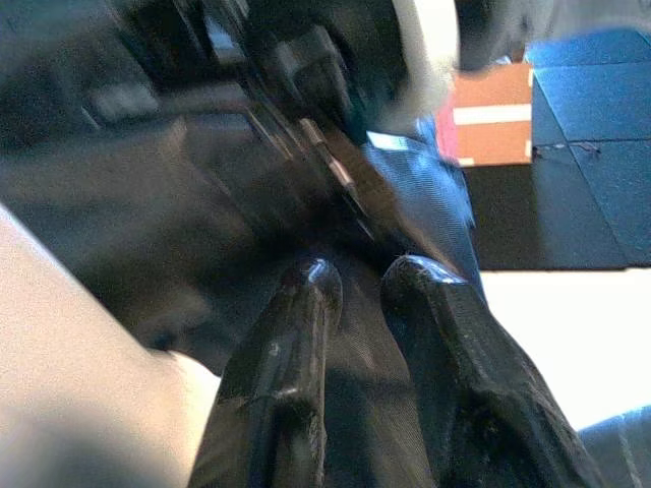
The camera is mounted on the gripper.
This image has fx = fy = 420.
Point (316, 261) is at a depth of 9.7 centimetres.
From where the picture was taken, point (298, 325) is about 7.0 centimetres away.
Between point (415, 258) and point (535, 372), the one that comes first in depth is point (535, 372).
A straight line from point (316, 261) to point (535, 372) would be 5.2 centimetres long.
